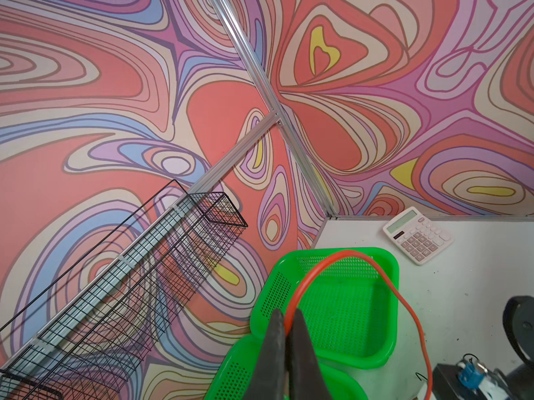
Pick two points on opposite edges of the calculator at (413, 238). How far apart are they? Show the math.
Real size ~ 11.8 cm
Edges: (402, 250), (430, 221)
Size in the image = sqrt((430 - 402)**2 + (250 - 221)**2) = 40 px
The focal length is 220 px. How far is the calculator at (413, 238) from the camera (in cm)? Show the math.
Distance = focal length * real size / size in the image = 220 * 11.8 / 40 = 64.9 cm
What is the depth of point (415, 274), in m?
0.58
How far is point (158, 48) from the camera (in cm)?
53.5
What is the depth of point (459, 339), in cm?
44.9
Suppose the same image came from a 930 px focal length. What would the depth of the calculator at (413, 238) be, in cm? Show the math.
Distance = focal length * real size / size in the image = 930 * 11.8 / 40 = 274.4 cm
